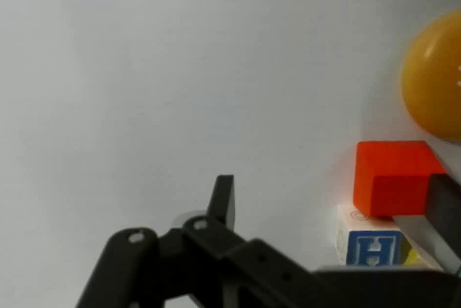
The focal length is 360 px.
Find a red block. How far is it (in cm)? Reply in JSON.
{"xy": [395, 178], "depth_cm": 17.7}
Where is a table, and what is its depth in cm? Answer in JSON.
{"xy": [154, 86], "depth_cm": 19.6}
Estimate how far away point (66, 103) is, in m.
0.20
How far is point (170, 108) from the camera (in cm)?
20.0
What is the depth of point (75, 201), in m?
0.22
